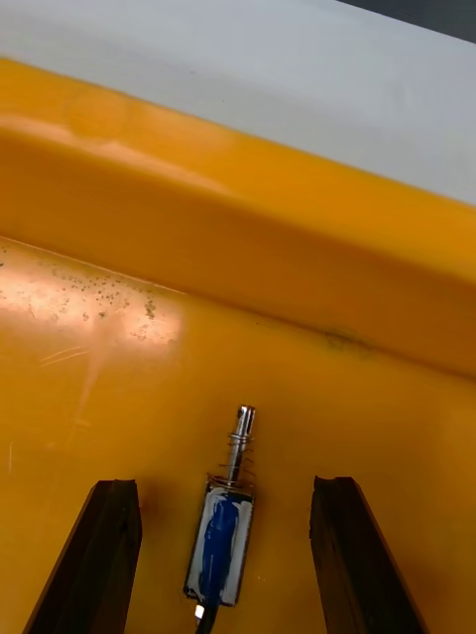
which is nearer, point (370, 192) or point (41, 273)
Point (370, 192) is the nearer one.
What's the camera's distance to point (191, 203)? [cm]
Maybe 7.6 cm.
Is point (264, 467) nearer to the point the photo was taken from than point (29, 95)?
No
